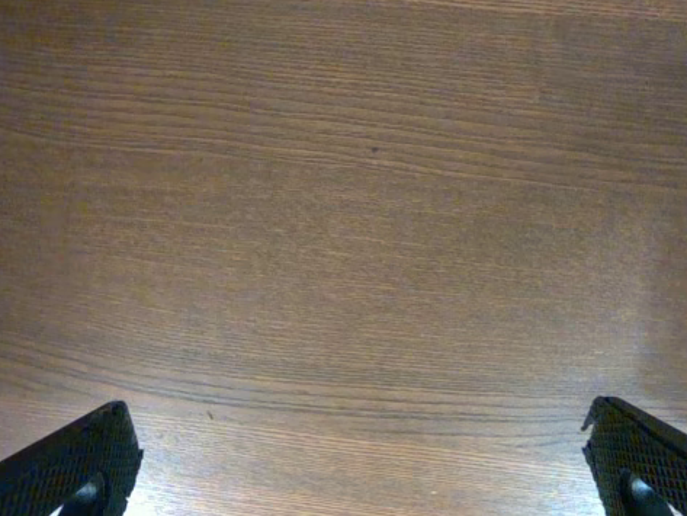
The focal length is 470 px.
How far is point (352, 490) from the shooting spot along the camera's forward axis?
0.315 meters

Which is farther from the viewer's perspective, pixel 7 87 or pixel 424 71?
pixel 7 87

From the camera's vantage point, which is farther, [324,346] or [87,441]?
[324,346]

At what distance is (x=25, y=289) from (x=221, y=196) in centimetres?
15.2

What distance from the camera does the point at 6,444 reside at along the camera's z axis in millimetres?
339

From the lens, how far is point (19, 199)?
0.327m

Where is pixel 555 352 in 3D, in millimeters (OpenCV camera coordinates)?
(136, 60, 295)

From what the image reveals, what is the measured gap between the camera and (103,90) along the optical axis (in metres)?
0.316

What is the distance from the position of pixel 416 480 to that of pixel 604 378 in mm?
139

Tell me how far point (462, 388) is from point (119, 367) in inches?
9.07

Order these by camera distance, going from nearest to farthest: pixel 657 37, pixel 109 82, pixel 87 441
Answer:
pixel 87 441, pixel 657 37, pixel 109 82

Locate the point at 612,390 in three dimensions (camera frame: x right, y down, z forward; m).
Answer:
(0.173, 0.085, 0.292)

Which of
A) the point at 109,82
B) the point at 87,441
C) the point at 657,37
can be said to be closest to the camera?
the point at 87,441

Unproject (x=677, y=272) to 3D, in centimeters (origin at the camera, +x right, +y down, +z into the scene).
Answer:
(21.0, 0.9, 28.3)

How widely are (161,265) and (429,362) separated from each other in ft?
0.615

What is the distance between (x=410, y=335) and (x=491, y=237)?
0.266 feet

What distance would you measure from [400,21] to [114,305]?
26.4cm

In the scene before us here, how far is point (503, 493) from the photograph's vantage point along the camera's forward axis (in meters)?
0.304

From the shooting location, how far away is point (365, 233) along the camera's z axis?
0.303 m

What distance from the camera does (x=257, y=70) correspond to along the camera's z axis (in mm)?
304

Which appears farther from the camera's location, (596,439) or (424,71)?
(424,71)

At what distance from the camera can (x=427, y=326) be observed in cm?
30.2

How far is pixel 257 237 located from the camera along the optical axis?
1.019 ft
